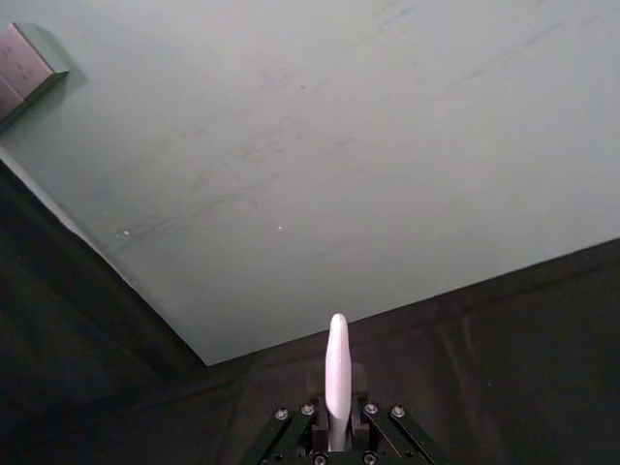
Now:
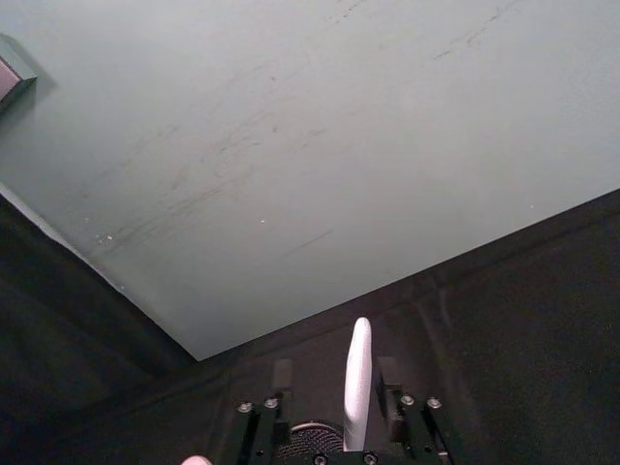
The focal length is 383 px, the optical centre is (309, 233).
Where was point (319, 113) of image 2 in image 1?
[345, 125]
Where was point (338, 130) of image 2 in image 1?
[363, 142]
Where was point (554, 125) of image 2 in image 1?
[584, 152]
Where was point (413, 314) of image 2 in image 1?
[434, 337]
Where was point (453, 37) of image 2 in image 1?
[488, 57]
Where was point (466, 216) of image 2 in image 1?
[486, 237]
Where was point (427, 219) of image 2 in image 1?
[446, 237]
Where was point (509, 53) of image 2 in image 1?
[543, 77]
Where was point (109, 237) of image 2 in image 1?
[126, 233]
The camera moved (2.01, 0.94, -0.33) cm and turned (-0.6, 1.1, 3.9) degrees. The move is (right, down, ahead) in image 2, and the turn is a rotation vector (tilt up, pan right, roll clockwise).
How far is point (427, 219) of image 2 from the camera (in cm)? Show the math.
Same point in image 1: (446, 237)
Lens distortion: small
Without the rotation = (446, 237) rotated by (0.6, -1.1, -3.9) degrees = (438, 224)
Disparity in x = 438 − 427 = 11 px
Pixels from centre = 438 − 309 = 129 px
Depth = (focal length × move right − pixels from centre × move ahead) / disparity = (383 × 2.01 − 129 × (-0.33)) / 11 = (769.83 − (-42.57)) / 11 = 812.4 / 11 = 73.9 cm
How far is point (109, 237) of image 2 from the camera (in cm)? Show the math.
Same point in image 1: (126, 233)
Lens distortion: small
Without the rotation = (126, 233) rotated by (0.6, -1.1, -3.9) degrees = (117, 242)
Disparity in x = 117 − 109 = 8 px, too small to triangulate
Depth ≈ 83.3 cm
